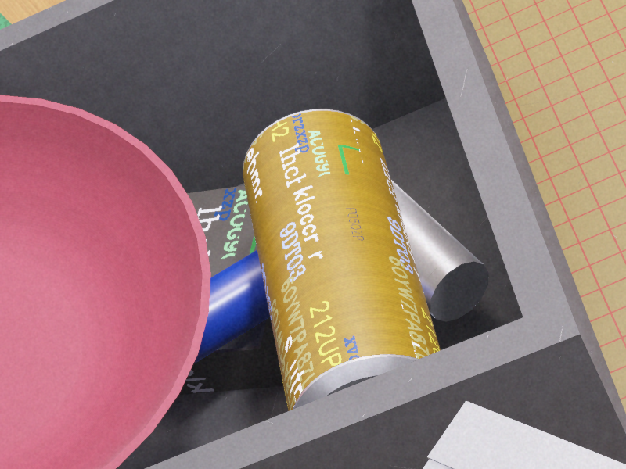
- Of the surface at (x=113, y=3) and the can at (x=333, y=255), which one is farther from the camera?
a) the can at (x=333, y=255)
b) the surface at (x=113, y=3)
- b) the surface at (x=113, y=3)
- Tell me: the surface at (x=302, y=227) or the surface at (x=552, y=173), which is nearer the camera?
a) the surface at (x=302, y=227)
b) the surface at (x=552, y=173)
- a) the surface at (x=302, y=227)
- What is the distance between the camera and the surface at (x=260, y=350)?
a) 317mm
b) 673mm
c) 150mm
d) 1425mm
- b) 673mm
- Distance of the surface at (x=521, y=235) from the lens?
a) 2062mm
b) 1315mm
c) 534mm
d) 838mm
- c) 534mm
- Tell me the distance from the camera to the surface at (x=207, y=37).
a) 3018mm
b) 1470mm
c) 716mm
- c) 716mm
